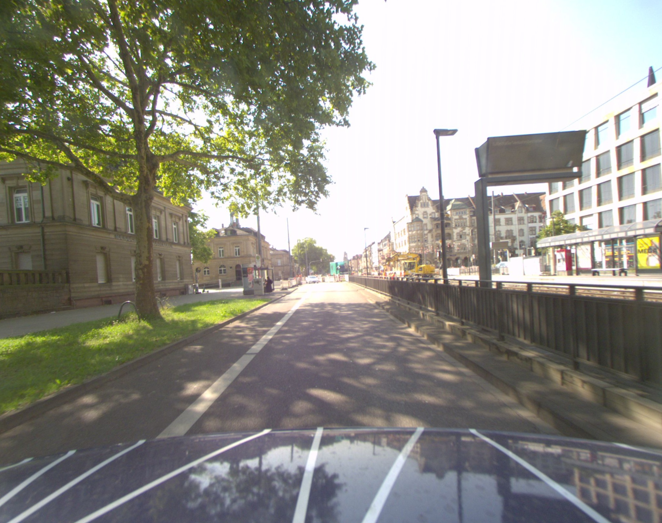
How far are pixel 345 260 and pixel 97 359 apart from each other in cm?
5046

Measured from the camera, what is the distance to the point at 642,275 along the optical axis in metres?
17.3

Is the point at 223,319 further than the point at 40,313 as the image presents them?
No

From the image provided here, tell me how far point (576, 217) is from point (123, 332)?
5511 cm

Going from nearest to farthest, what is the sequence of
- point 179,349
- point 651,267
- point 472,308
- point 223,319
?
1. point 472,308
2. point 179,349
3. point 223,319
4. point 651,267

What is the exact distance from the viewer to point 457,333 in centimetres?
616

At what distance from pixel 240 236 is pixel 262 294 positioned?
126 ft

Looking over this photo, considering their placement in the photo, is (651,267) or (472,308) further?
(651,267)

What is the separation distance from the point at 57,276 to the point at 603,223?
2238 inches

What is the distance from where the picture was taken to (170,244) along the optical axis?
2841cm

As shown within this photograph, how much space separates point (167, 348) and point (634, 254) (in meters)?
23.9

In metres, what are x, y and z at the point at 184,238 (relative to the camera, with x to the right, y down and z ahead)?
(-15.92, -2.40, 31.78)

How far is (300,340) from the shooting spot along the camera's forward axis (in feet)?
24.3

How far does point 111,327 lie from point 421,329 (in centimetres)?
1011

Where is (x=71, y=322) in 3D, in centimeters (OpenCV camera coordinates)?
(-1131, 265, 1237)

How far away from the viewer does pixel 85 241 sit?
18.5 metres

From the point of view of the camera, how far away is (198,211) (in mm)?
43094

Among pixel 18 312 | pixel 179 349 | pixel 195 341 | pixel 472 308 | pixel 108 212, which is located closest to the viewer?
pixel 472 308

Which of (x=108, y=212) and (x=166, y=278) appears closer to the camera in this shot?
(x=108, y=212)

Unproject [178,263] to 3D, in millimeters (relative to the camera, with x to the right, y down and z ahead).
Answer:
(-15930, 206, 30385)

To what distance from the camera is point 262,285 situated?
974 inches

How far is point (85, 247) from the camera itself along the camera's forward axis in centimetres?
1847

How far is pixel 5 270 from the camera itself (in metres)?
16.9
